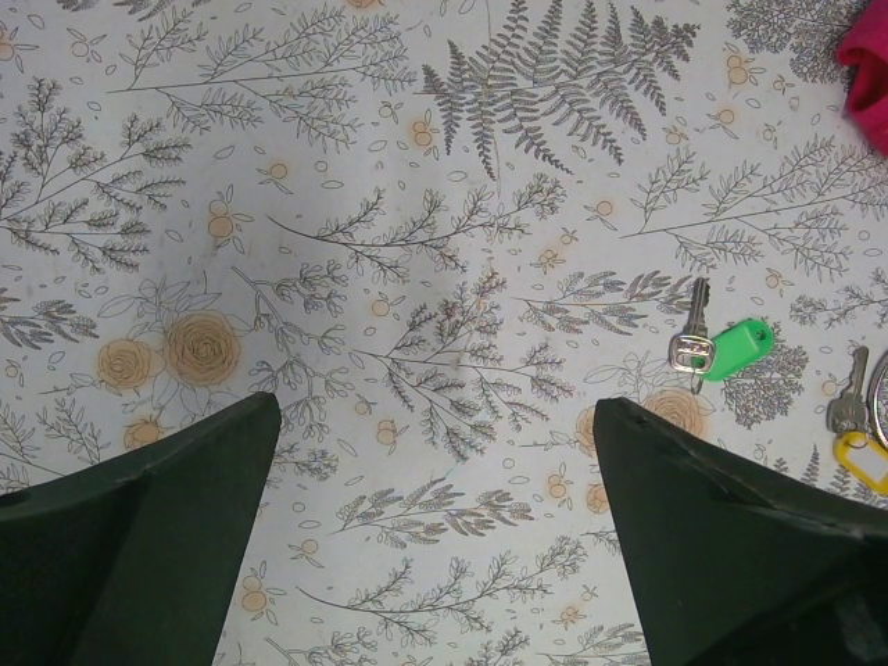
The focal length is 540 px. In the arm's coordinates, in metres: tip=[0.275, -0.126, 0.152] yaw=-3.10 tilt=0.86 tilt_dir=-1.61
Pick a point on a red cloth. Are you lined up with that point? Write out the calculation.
Red cloth: pixel (865, 45)
Going straight down, the gripper lands at: (413, 370)
Error right in the image ≈ 0.237 m
Error up in the image ≈ 0.173 m
Image right, in the arm's axes = (cos(yaw), sin(yaw)) = (cos(-3.10), sin(-3.10)) = (-0.999, -0.042)
Image up, in the arm's axes = (-sin(yaw), cos(yaw)) = (0.042, -0.999)
Move = error right × image right + error up × image up = 0.237 × (-0.999, -0.042) + 0.173 × (0.042, -0.999) = (-0.229, -0.183) m
New position = tip + move = (0.275, -0.126) + (-0.229, -0.183) = (0.046, -0.309) m
Distance to move = √((-0.229)² + (-0.183)²) = 0.293 m
Lined up (within 0.02 m)? 0.293 ≥ 0.02, so no
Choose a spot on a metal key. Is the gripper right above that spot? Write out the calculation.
Metal key: pixel (691, 350)
Going straight down, the gripper lands at: (413, 370)
Error right in the image ≈ 0.156 m
Error up in the image ≈ 0.011 m
Image right, in the arm's axes = (cos(yaw), sin(yaw)) = (cos(-3.10), sin(-3.10)) = (-0.999, -0.042)
Image up, in the arm's axes = (-sin(yaw), cos(yaw)) = (0.042, -0.999)
Move = error right × image right + error up × image up = 0.156 × (-0.999, -0.042) + 0.011 × (0.042, -0.999) = (-0.155, -0.018) m
New position = tip + move = (0.275, -0.126) + (-0.155, -0.018) = (0.120, -0.144) m
Distance to move = √((-0.155)² + (-0.018)²) = 0.156 m
Lined up (within 0.02 m)? 0.156 ≥ 0.02, so no
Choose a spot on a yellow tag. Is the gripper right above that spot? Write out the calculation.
Yellow tag: pixel (862, 454)
Going straight down, the gripper lands at: (413, 370)
Error right in the image ≈ 0.262 m
Error up in the image ≈ -0.050 m
Image right, in the arm's axes = (cos(yaw), sin(yaw)) = (cos(-3.10), sin(-3.10)) = (-0.999, -0.042)
Image up, in the arm's axes = (-sin(yaw), cos(yaw)) = (0.042, -0.999)
Move = error right × image right + error up × image up = 0.262 × (-0.999, -0.042) + (-0.050) × (0.042, -0.999) = (-0.264, 0.039) m
New position = tip + move = (0.275, -0.126) + (-0.264, 0.039) = (0.011, -0.087) m
Distance to move = √((-0.264)² + 0.039²) = 0.267 m
Lined up (within 0.02 m)? 0.267 ≥ 0.02, so no
